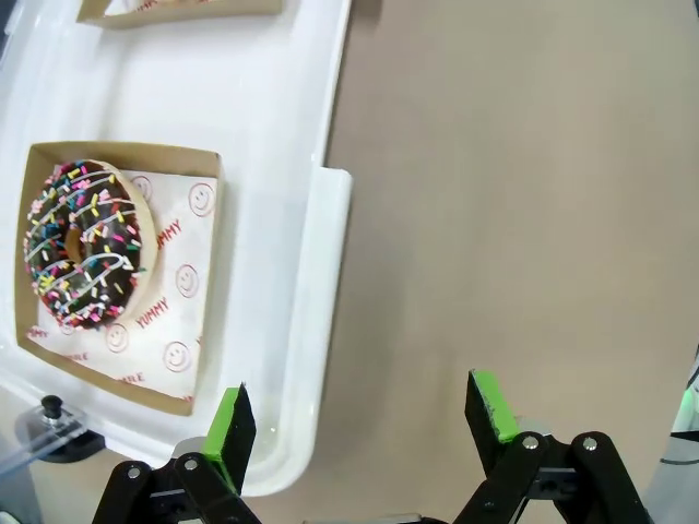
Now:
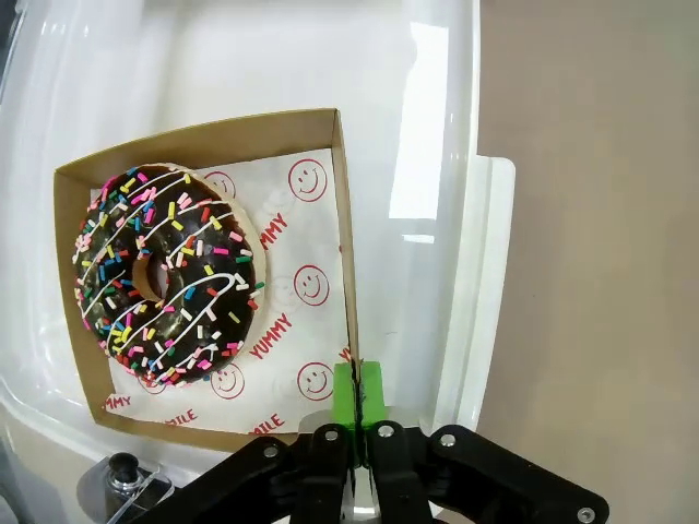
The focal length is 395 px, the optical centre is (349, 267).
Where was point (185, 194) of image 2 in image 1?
[105, 191]
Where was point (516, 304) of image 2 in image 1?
[366, 298]
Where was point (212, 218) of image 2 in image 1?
[118, 212]
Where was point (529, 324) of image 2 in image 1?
[379, 318]
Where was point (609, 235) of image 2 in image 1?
[466, 242]
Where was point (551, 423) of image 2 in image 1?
[407, 413]
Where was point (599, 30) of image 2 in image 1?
[477, 52]
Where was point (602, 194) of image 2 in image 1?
[459, 205]
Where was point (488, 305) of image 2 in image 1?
[324, 293]
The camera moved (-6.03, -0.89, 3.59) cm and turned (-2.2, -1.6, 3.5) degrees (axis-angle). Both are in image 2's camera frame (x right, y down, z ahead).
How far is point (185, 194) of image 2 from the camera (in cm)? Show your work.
Same point in image 1: (105, 191)
Lens distortion: too large to triangulate
Depth by eye: about 13.8 cm
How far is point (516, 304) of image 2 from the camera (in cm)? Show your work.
Same point in image 1: (366, 298)
Lens distortion: too large to triangulate
Depth by eye: about 16.9 cm
